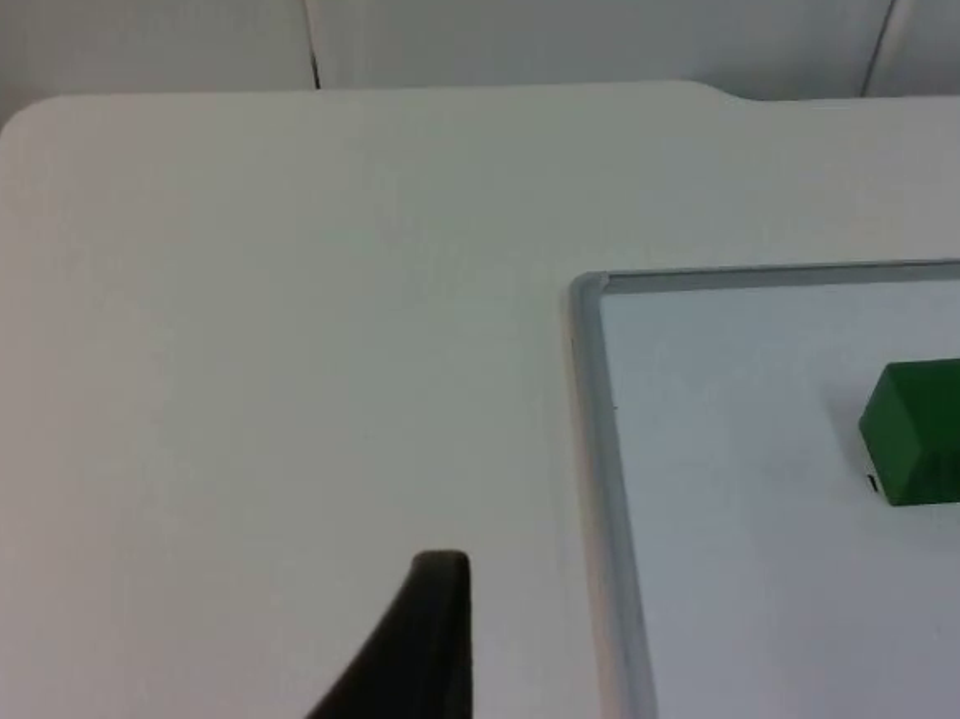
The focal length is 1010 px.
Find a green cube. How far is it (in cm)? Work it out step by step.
Position in the image: (936, 432)
Edge pixels: (930, 361), (939, 503)
Size in pixels = sqrt((939 - 930)**2 + (503 - 361)**2) = 142 px
True size ~ 6.7 cm
Depth = focal length * true size / size in pixels = 1010 * 6.7 / 142 = 47.7 cm
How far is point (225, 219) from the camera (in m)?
0.634
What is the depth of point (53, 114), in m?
0.705
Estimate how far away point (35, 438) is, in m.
0.522
